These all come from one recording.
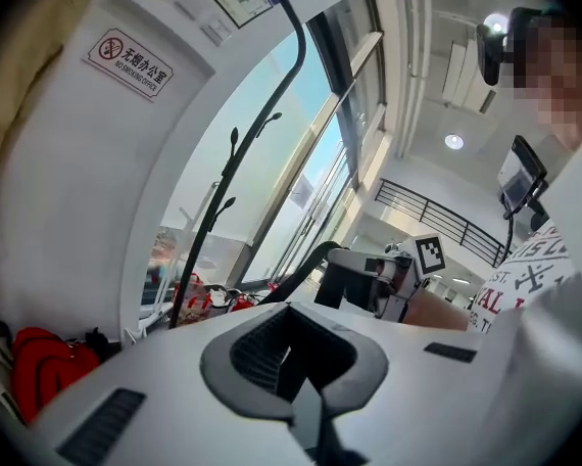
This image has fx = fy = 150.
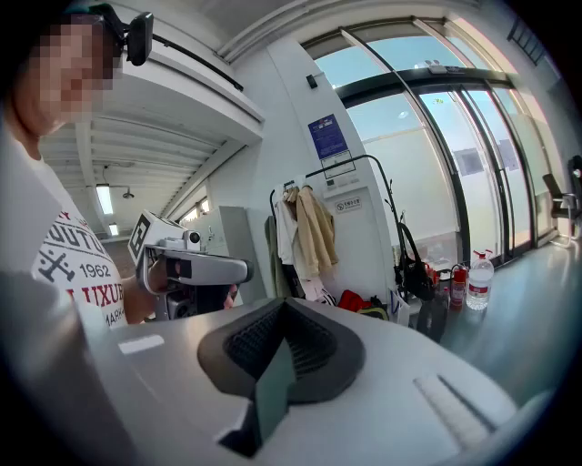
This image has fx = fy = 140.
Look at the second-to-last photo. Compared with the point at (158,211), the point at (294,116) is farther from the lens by 72.5 centimetres.
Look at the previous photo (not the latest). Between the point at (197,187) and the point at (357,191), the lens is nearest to the point at (197,187).
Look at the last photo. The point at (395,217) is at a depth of 91.0 centimetres.
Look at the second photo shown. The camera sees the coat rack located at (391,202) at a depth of 91.6 centimetres.
